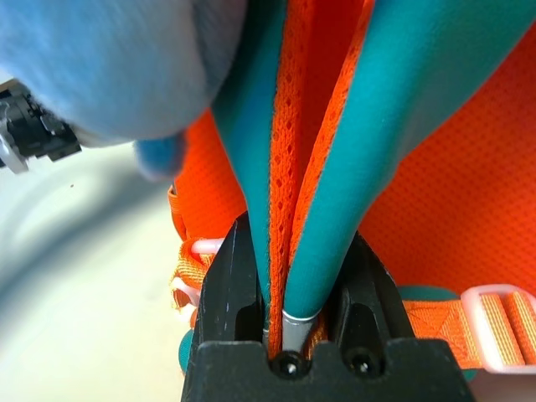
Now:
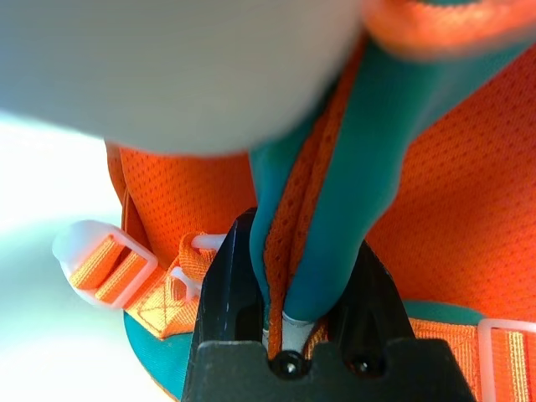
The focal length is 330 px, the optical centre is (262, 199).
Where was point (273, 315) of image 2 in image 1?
moved
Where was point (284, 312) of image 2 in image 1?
moved
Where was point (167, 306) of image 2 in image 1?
hidden
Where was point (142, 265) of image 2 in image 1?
hidden
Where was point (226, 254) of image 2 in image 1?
on the gripper
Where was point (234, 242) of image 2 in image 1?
on the gripper
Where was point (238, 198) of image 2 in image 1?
hidden
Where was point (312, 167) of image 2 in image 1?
moved
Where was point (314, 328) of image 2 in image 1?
moved
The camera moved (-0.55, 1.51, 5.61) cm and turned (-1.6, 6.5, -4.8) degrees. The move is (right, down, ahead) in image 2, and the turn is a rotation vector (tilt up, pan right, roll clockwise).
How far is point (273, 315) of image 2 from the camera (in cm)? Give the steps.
Match in image 1: it moved, so can't triangulate
Depth ≈ 8.2 cm
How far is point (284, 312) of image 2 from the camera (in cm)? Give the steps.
Match in image 1: it moved, so can't triangulate
Depth ≈ 8.5 cm
